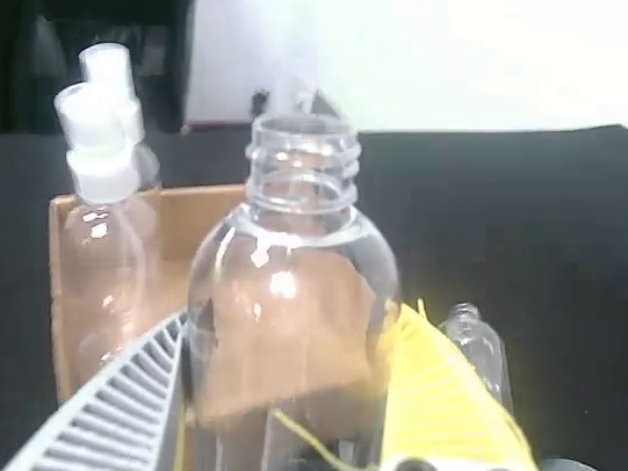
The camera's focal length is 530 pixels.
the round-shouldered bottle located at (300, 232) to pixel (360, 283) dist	15 mm
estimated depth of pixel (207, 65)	1854 mm
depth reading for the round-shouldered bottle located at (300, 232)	96 mm
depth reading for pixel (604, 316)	415 mm
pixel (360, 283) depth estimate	99 mm
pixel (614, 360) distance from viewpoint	374 mm
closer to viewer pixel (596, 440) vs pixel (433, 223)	pixel (596, 440)
